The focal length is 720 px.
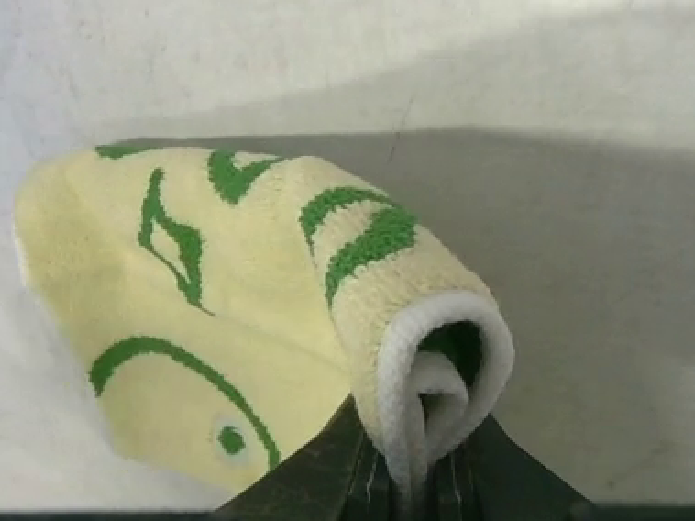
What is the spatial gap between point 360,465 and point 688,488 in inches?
4.40

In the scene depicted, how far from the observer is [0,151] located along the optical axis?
32.6 centimetres

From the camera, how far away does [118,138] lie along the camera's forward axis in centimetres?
26.6

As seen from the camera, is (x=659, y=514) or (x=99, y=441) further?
(x=99, y=441)

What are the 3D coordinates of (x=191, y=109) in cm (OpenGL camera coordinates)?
(-4.8, 4.7, -23.3)

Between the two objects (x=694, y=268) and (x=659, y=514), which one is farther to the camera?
(x=694, y=268)

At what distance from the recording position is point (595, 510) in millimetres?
31

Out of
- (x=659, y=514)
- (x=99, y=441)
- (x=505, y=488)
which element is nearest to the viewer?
(x=659, y=514)

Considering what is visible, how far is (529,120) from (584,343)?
0.055m

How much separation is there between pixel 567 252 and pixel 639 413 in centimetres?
4.3

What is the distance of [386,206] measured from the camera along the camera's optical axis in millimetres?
127

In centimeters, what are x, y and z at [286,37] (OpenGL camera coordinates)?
(-1.6, 5.9, -19.6)

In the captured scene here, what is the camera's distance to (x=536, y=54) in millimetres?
152

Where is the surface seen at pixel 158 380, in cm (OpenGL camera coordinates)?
(-7.0, -4.5, -27.5)

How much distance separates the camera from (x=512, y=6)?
152 millimetres

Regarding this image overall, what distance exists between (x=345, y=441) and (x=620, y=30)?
3.81 inches

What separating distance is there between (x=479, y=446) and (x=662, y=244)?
0.076m

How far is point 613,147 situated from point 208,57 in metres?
0.125

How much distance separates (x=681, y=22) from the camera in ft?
0.430

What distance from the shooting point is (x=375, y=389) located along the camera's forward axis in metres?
0.096

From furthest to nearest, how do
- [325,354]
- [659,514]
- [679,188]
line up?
[325,354] > [679,188] > [659,514]

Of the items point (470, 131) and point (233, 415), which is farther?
point (233, 415)

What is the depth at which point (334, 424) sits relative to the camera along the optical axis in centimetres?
11.0
